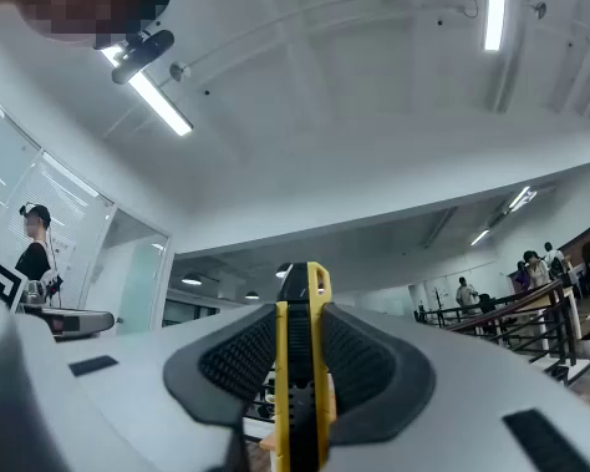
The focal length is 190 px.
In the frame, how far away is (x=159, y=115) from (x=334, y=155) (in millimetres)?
2109

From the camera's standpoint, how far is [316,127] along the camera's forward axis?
2558 mm

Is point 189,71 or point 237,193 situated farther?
point 237,193

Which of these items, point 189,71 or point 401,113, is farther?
point 401,113

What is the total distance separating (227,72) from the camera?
176.6cm

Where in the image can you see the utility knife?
(301, 395)

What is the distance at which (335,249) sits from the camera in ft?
21.024

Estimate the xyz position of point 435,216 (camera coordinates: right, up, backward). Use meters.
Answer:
(4.116, 0.499, -4.755)

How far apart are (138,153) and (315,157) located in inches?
108.88

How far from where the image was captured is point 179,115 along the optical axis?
1.448m

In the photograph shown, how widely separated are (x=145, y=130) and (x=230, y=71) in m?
1.749

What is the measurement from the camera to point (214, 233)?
8.347 ft

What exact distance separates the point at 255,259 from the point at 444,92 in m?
6.908

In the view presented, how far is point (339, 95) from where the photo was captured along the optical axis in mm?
2097

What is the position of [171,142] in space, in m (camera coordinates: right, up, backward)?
(-2.097, 1.516, -2.591)

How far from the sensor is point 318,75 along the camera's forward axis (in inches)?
73.31

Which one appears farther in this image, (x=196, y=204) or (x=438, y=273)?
(x=438, y=273)

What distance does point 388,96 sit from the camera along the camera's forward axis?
204.7 centimetres
